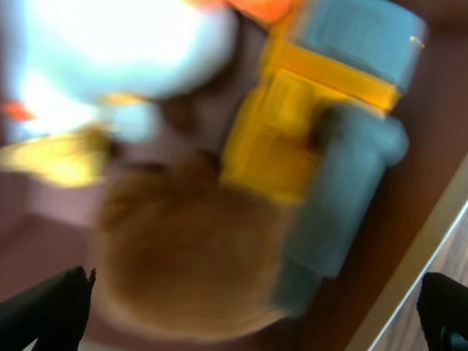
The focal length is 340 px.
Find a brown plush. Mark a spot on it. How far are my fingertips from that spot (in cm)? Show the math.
Where the fingertips would meet: pixel (253, 283), depth ≈ 9.5 cm
Brown plush: pixel (190, 232), depth ≈ 14.9 cm
Ahead = object depth - fingertip depth = 14.9 - 9.5 = 5.4 cm
Right of the fingertips ≈ -2.8 cm
Down from the fingertips ≈ -0.4 cm
Straight-line distance = √(ahead² + right² + down²) = √(5.4² + (-2.8)² + (-0.4)²) = 6.1 cm
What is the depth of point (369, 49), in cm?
11.9
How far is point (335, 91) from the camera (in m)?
0.124
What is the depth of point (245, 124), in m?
0.134
